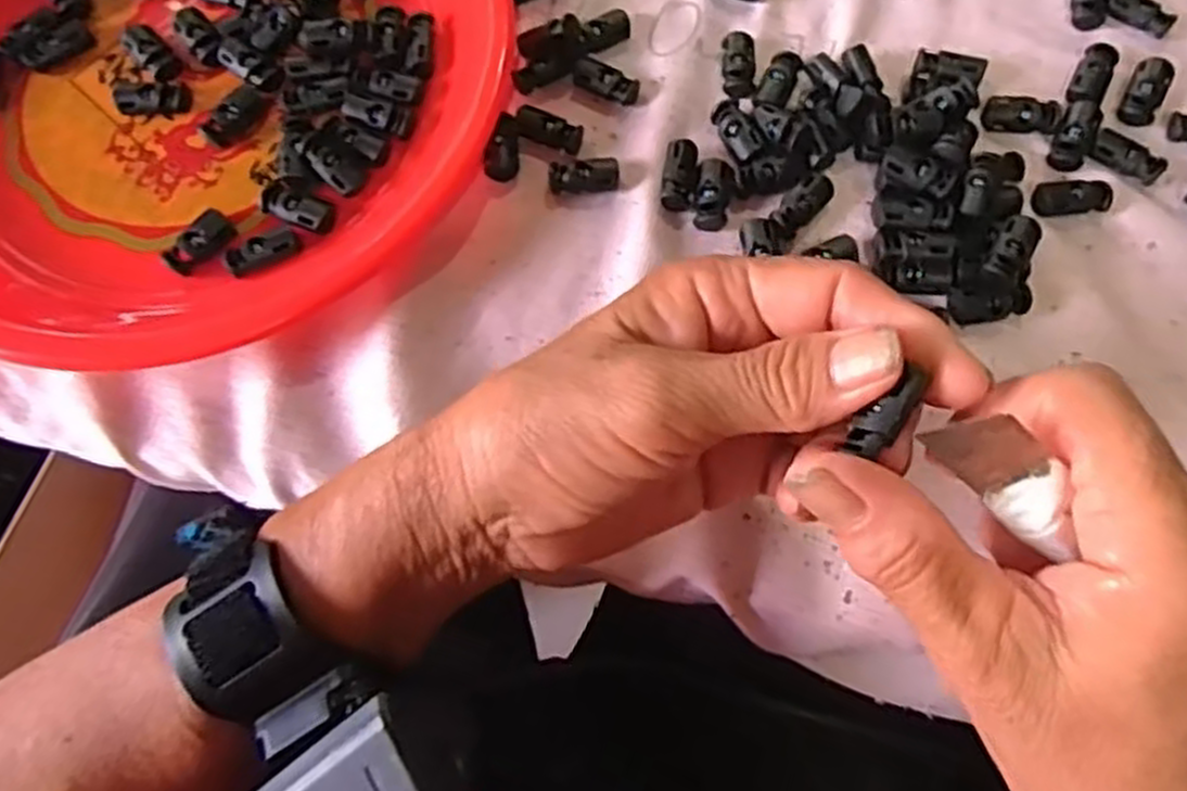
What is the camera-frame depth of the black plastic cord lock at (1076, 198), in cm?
32.8
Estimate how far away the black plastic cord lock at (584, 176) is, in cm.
33.8
